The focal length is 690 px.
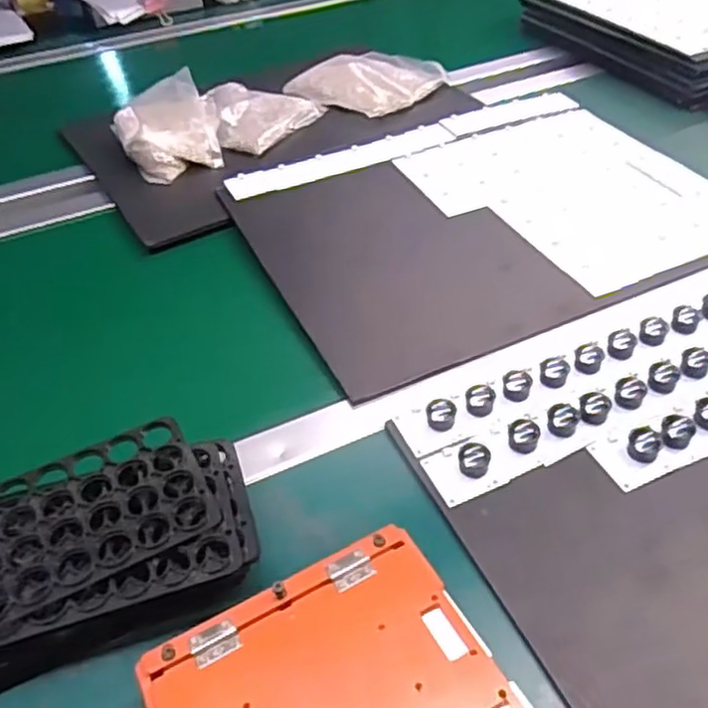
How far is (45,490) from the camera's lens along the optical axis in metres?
0.44

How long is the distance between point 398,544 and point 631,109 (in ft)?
2.47

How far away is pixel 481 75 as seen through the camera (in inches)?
40.78

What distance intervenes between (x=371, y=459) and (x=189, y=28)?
1.09m

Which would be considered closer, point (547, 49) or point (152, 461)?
point (152, 461)

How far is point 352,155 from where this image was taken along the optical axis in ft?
2.64

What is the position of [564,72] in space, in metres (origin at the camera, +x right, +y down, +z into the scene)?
(0.303, -0.406, 1.000)

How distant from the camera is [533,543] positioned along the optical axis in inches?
17.70

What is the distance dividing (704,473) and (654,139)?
549mm

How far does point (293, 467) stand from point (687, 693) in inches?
11.02

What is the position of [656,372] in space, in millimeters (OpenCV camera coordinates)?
(231, 14, 530)

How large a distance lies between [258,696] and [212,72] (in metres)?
1.26

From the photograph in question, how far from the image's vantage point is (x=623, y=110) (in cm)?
93.0

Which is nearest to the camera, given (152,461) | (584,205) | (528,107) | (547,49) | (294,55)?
(152,461)

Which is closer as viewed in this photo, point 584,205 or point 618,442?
point 618,442

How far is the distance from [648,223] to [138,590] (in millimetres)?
577

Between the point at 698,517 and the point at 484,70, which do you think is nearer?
the point at 698,517

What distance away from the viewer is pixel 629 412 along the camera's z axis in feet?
1.71

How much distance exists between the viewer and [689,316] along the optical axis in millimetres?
578

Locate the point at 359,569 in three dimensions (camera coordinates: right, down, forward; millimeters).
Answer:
(3, 125, 404)

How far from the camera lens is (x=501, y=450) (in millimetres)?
498

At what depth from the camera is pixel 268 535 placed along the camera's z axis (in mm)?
465

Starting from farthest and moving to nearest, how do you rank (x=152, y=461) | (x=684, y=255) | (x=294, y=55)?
(x=294, y=55), (x=684, y=255), (x=152, y=461)
